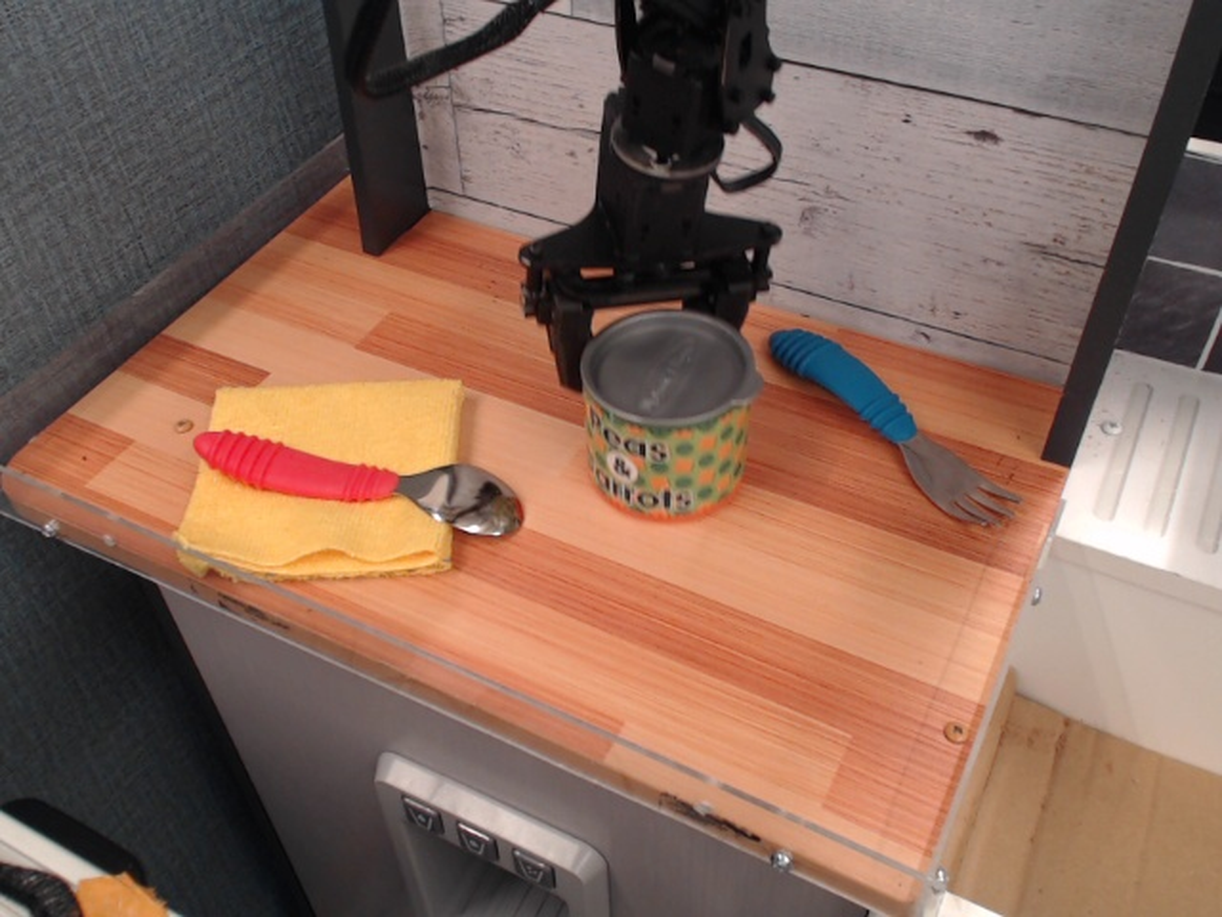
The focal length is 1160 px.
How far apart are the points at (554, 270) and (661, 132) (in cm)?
7.3
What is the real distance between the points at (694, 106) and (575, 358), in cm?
11.8
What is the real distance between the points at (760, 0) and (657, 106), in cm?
4.8
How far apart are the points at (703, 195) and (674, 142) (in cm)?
2.9
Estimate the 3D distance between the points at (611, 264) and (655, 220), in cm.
2.4
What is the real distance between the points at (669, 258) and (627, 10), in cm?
9.3
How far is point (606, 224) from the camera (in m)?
0.45
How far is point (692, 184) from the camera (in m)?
0.41
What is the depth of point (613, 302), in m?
0.46
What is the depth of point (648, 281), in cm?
45.4
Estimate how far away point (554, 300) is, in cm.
43.7
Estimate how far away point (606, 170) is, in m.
0.44
